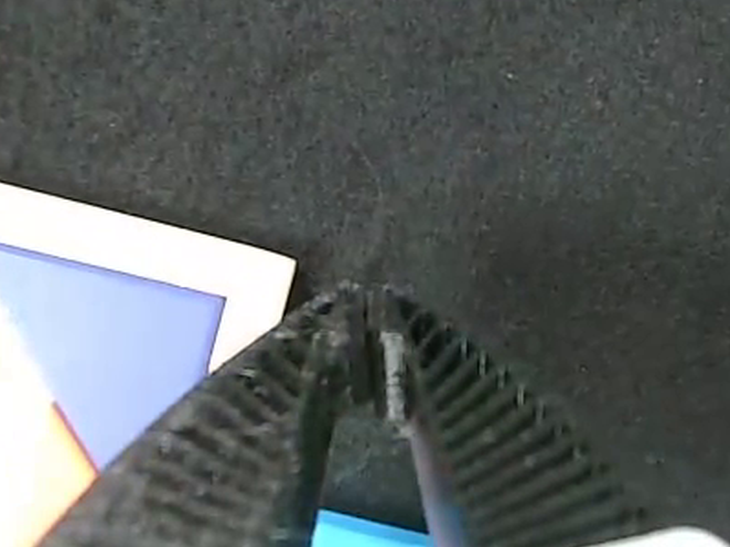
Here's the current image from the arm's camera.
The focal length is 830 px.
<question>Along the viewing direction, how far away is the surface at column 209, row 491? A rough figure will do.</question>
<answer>0.09 m</answer>
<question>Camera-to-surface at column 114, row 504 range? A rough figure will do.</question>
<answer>0.09 m</answer>
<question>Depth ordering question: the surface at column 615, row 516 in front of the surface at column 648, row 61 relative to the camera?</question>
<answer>Yes</answer>
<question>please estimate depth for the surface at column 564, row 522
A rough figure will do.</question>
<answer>0.09 m</answer>
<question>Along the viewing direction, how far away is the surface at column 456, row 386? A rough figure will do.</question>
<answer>0.11 m</answer>
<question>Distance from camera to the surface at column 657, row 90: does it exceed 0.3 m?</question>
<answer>No</answer>
